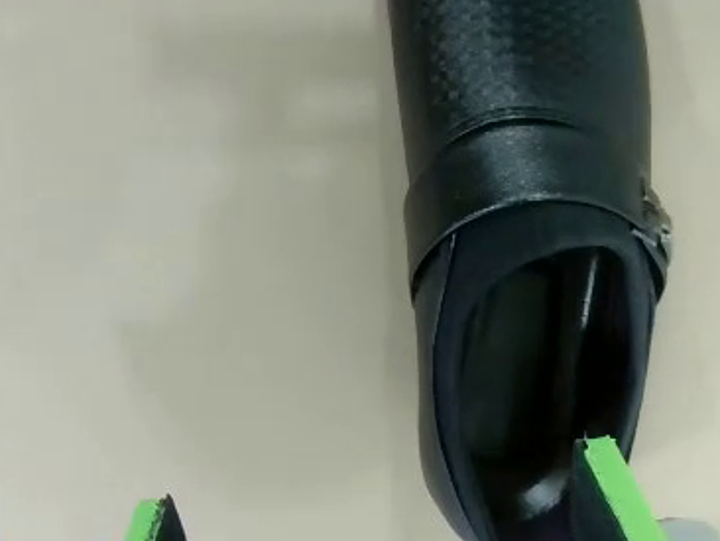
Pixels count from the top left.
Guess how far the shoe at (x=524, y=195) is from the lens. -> 172 millimetres
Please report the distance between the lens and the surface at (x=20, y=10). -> 238 millimetres
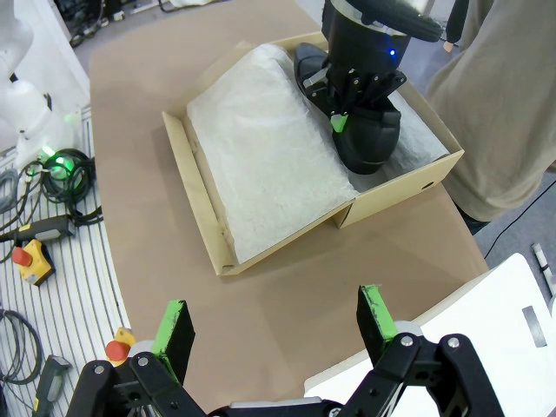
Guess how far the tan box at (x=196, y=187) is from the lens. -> 500 millimetres
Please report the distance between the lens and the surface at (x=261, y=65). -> 488 millimetres
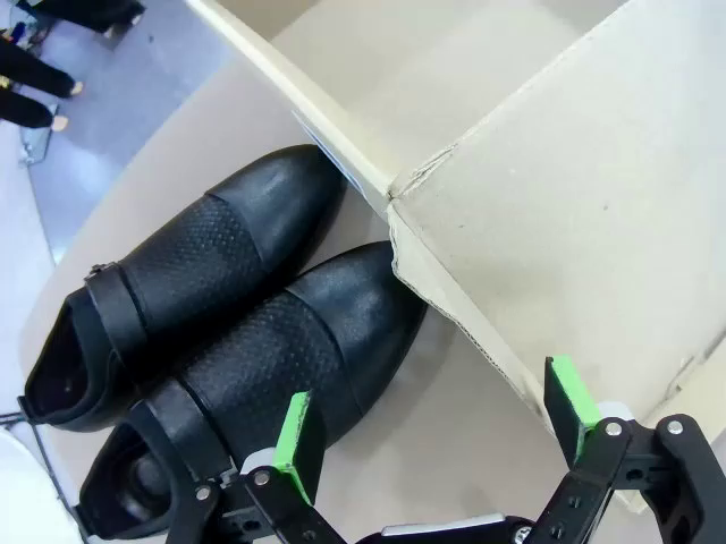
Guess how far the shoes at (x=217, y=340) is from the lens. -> 218 millimetres
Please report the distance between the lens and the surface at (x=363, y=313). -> 220 millimetres
